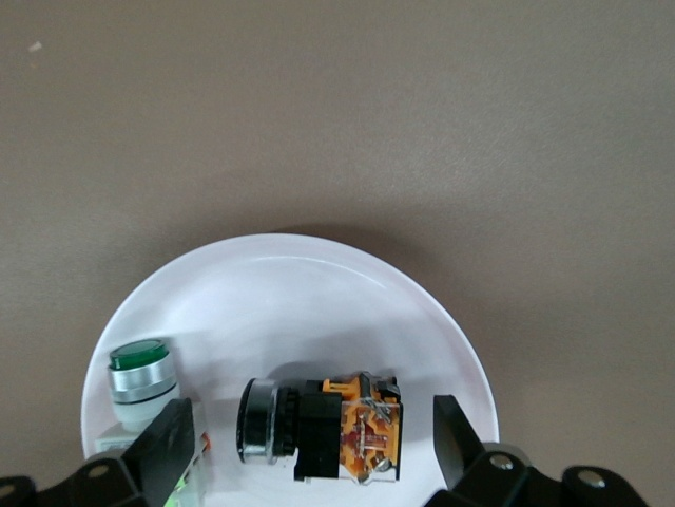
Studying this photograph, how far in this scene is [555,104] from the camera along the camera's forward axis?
176 mm

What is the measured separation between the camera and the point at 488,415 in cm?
17.9

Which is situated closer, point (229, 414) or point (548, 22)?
point (548, 22)

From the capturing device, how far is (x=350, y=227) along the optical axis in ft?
0.62

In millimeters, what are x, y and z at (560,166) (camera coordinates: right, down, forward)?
(97, -39, 179)

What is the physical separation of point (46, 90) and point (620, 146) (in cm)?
26.2

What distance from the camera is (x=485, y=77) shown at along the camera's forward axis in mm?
177

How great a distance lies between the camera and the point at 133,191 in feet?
0.64

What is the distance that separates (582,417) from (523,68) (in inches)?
6.37

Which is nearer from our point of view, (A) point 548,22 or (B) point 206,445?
(A) point 548,22

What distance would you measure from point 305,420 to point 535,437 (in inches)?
4.39

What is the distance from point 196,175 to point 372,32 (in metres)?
0.10

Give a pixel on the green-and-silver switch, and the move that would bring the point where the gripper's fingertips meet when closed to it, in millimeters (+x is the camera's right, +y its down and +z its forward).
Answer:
(140, 381), offset (-77, -4, 14)

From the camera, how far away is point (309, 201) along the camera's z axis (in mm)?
188

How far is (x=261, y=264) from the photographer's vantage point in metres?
0.18

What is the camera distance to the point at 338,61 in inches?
7.09

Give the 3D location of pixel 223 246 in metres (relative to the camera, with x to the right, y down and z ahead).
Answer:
(-0.052, -0.004, 0.180)

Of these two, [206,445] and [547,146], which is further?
[206,445]
